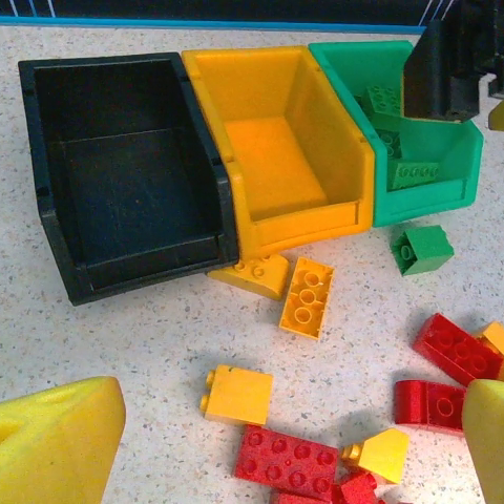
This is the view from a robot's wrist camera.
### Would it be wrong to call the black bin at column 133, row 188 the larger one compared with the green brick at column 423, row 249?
no

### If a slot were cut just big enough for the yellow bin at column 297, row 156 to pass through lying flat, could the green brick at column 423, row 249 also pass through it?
yes

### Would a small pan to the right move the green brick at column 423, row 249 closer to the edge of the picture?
no

